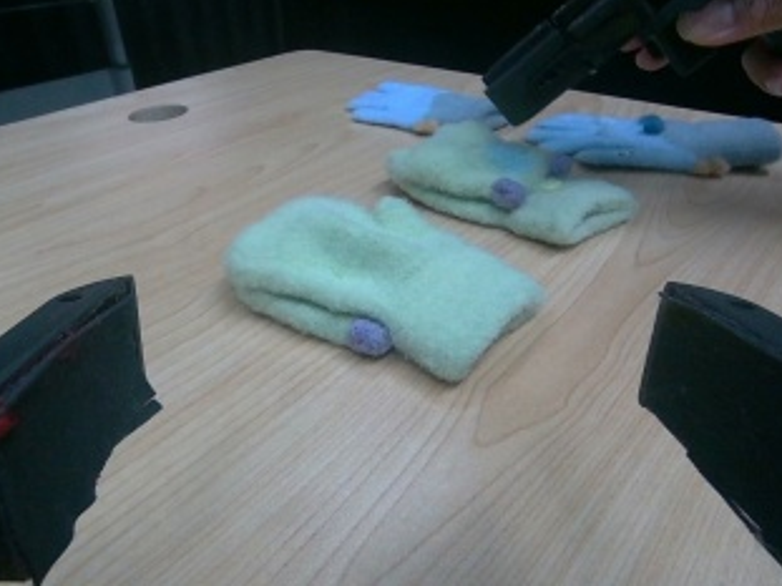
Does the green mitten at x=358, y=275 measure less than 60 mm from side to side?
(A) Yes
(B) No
(B)
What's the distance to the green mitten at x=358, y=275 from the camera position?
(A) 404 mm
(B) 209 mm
(B)
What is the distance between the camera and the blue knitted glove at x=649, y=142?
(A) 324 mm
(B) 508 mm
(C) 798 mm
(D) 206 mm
(A)
